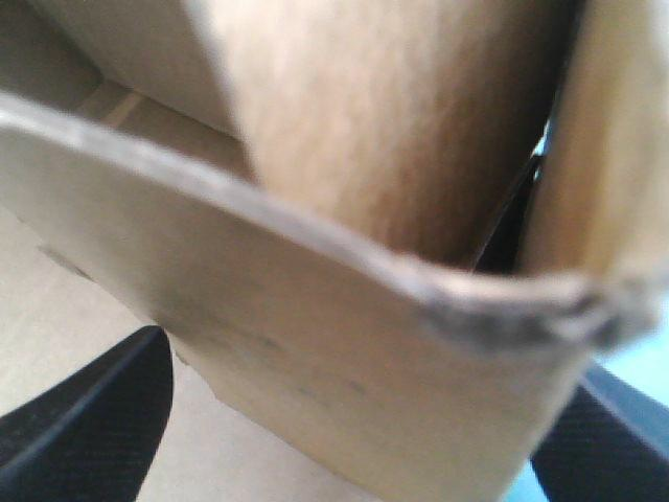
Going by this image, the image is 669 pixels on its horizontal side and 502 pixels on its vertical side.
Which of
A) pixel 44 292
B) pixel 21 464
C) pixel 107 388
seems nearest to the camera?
pixel 21 464

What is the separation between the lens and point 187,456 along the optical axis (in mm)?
208

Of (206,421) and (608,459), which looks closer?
(608,459)

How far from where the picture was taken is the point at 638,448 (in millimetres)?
74

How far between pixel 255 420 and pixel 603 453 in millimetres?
146

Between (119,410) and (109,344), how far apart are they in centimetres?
15.8

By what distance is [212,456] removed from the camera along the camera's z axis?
0.207m

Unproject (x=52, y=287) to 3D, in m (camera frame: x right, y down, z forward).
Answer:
(-0.140, 0.030, 0.260)

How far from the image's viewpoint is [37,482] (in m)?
0.070

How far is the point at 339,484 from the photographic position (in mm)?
193

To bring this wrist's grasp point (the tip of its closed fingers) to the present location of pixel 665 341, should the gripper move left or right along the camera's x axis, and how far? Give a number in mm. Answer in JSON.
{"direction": "right", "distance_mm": 124}

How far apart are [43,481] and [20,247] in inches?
9.49

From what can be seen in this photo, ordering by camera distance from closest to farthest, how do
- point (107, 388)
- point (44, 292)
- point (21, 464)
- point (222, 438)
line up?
point (21, 464) → point (107, 388) → point (222, 438) → point (44, 292)

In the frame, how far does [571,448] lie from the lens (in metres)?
0.095

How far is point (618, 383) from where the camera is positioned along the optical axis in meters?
0.092

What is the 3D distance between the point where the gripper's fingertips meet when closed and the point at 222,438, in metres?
0.112

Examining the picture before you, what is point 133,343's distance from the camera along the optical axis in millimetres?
106

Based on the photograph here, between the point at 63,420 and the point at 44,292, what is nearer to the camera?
the point at 63,420

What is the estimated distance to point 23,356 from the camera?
0.244 metres

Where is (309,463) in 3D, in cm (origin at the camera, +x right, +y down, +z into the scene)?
(-0.9, 9.1, 19.9)

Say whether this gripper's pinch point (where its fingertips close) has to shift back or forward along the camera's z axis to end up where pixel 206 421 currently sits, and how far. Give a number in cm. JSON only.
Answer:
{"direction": "forward", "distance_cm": 9.1}

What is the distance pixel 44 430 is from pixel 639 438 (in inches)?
3.40

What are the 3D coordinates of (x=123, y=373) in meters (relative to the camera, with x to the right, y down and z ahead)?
(-0.039, 0.027, 0.097)

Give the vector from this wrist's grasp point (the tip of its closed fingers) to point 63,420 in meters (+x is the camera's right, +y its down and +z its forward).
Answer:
(-0.042, -0.003, -0.043)

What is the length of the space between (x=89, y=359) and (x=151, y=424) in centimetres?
14.8
